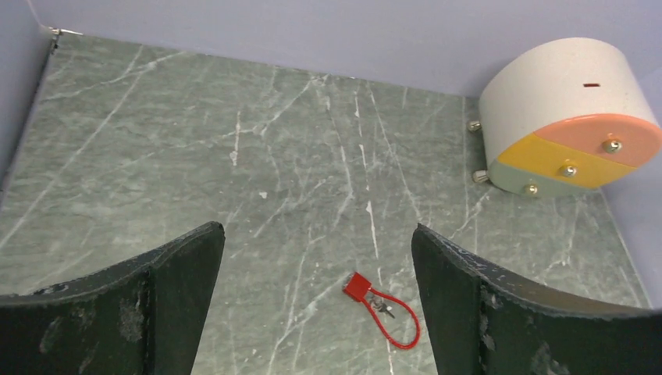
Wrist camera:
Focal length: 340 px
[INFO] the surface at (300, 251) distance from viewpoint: 509 millimeters
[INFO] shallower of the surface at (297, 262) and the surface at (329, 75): The surface at (297, 262)
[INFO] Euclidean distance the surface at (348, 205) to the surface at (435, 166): 211 millimeters
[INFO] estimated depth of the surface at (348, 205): 565 millimeters
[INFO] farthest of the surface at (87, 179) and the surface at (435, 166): The surface at (435, 166)
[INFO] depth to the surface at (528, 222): 673 millimeters
